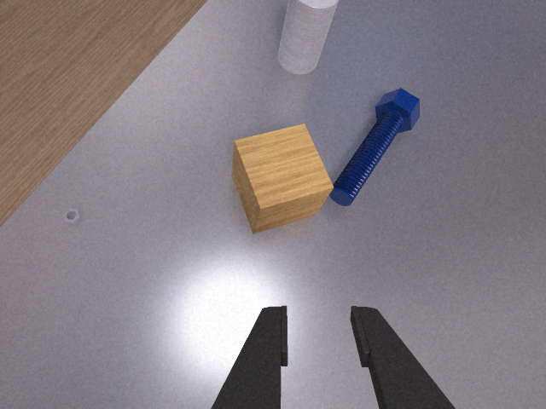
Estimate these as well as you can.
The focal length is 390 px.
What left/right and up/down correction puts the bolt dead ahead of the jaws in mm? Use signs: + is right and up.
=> [+77, +14]
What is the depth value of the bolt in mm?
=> 317
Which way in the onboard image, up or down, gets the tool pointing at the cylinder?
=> up
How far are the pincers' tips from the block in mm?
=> 151
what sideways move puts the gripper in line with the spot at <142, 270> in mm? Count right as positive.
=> -106
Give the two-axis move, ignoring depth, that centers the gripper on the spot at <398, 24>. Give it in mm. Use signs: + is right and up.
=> [+106, +90]
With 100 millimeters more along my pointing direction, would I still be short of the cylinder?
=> yes
